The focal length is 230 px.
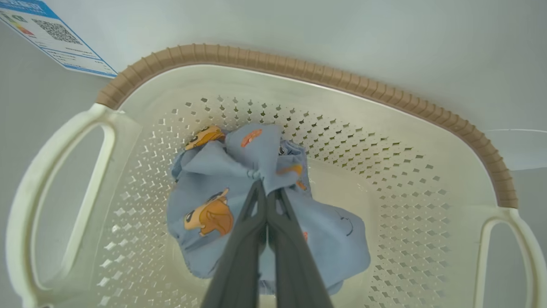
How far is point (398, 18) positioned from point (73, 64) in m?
0.293

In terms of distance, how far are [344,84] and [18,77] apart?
365 millimetres

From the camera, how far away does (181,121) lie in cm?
19.8

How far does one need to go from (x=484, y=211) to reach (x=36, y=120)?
0.447m

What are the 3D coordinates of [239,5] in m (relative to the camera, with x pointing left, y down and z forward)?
(0.018, -0.079, 0.116)

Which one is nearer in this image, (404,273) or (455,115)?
(455,115)

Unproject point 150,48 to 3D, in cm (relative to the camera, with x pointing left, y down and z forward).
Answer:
(9.6, -8.2, 16.9)

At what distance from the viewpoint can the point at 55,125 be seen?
0.247 metres

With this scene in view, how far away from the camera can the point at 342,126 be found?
20.8 cm

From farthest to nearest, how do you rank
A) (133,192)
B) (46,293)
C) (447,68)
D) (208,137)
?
(208,137) → (133,192) → (447,68) → (46,293)

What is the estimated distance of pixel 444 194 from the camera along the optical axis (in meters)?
0.197

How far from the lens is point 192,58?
0.142 meters

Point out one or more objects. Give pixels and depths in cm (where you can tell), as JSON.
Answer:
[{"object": "clothes", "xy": [210, 202]}, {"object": "cream basket", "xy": [302, 70], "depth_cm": 15.3}, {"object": "blue energy sticker", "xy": [48, 31], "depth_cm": 16.6}]

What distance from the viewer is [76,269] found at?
12.6 centimetres

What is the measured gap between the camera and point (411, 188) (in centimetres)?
22.9

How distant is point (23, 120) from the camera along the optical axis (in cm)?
24.2

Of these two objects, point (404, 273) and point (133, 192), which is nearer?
point (133, 192)

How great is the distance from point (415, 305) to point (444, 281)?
3.7cm
